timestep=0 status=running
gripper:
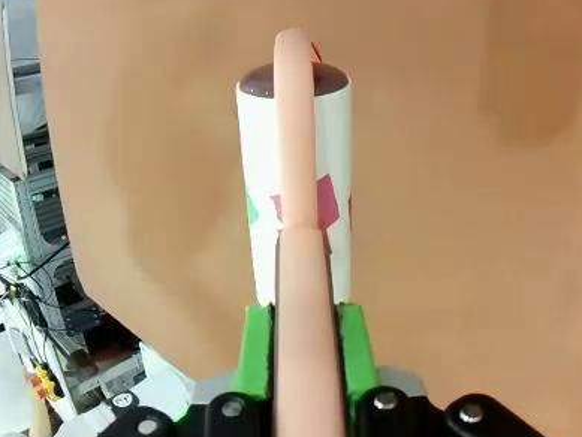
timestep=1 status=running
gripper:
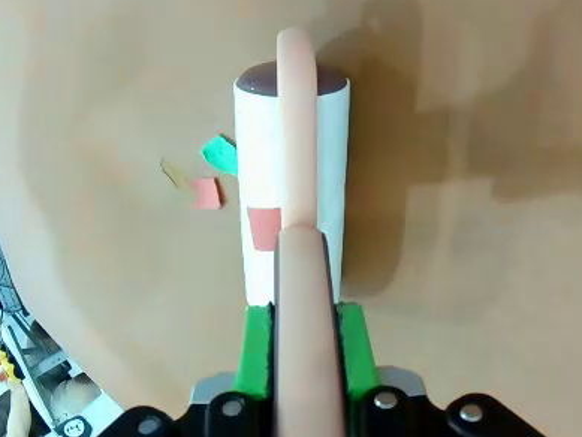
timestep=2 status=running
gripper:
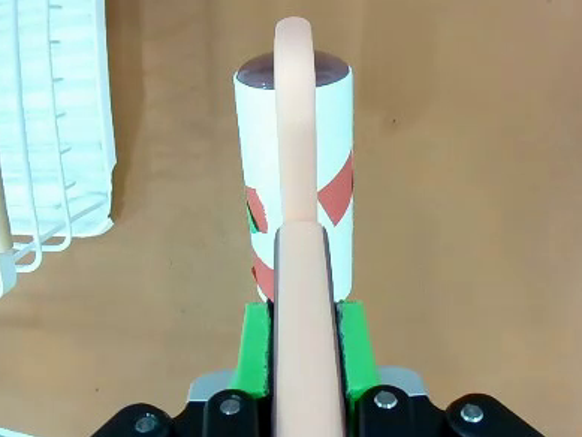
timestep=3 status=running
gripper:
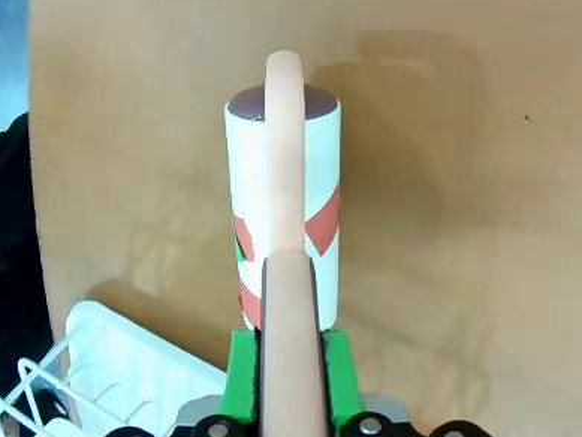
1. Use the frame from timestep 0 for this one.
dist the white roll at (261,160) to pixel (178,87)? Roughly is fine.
395 mm
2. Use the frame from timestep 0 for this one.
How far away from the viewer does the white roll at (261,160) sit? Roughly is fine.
190 mm
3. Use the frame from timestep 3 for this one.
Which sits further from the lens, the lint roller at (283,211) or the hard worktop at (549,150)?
The hard worktop
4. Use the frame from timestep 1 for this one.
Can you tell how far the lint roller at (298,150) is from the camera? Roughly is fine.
173 mm
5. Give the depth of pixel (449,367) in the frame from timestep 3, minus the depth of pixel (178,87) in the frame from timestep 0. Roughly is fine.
-268 mm
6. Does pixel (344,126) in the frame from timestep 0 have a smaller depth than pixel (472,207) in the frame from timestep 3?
Yep
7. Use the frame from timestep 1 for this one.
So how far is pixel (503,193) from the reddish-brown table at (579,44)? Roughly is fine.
62 mm
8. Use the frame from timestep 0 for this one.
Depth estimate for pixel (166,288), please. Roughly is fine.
701 mm
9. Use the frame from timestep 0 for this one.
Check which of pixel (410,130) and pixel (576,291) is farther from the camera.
Pixel (410,130)
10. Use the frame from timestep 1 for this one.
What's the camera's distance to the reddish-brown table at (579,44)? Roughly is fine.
146 mm
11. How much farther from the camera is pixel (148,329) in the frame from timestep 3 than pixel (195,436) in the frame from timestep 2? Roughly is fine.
247 mm
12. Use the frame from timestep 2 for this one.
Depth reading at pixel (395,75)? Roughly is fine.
359 mm
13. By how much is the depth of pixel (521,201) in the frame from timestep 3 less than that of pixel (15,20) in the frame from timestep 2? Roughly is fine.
153 mm
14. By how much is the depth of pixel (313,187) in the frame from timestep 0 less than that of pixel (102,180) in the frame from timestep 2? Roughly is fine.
233 mm
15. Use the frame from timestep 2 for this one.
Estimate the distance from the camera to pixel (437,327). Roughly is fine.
416 mm
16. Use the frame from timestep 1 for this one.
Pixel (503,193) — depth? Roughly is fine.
185 mm
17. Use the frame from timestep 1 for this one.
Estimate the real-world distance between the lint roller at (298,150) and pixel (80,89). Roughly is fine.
284 mm
